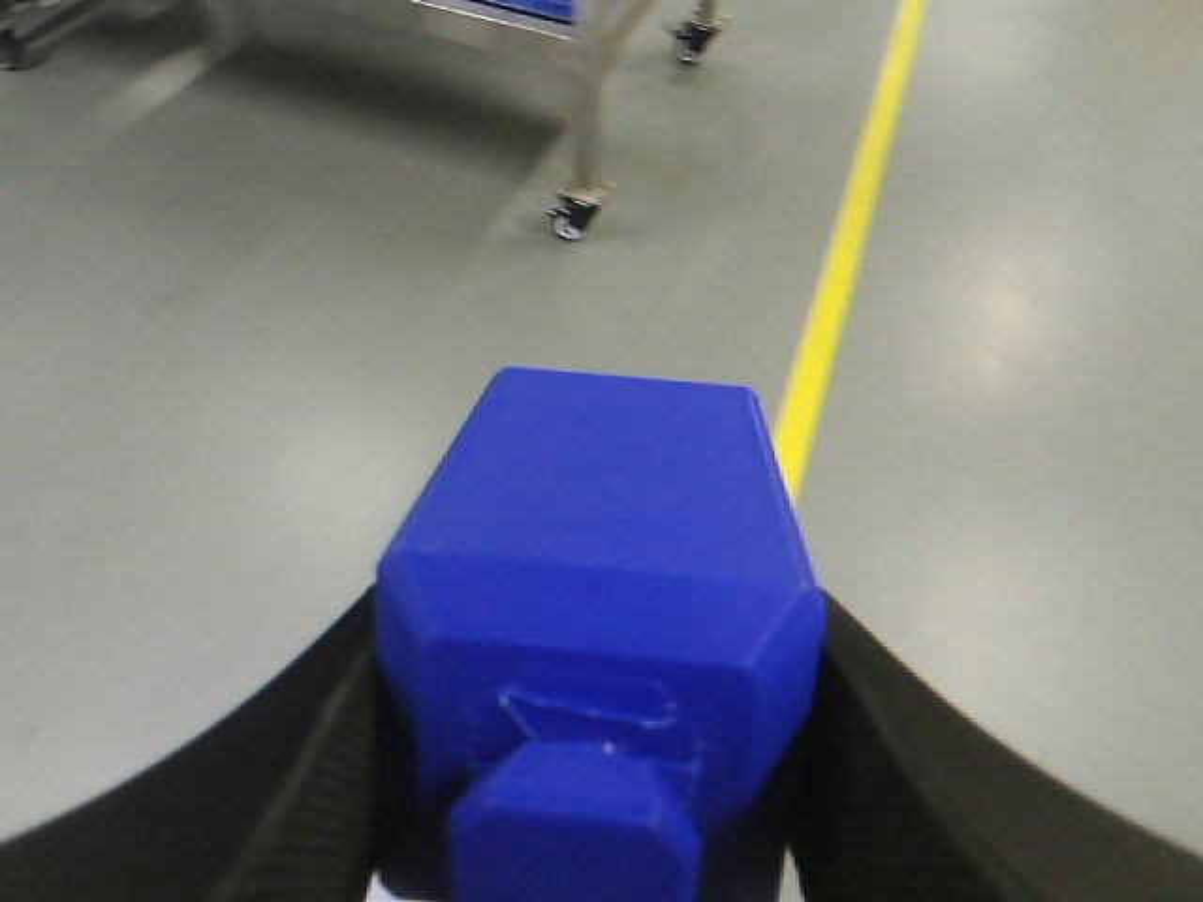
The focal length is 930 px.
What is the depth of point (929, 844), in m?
0.07
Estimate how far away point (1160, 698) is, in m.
1.23
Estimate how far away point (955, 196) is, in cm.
194.9
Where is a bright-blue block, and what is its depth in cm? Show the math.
Position in the image: (594, 581)
Endpoints: (378, 577), (823, 625)
Size in the image = √((823 - 378)² + (625 - 577)²) = 448 px
True size ≈ 5.0 cm
Depth = focal length × true size / size in the image = 930 × 5.0 / 448 = 10.4 cm
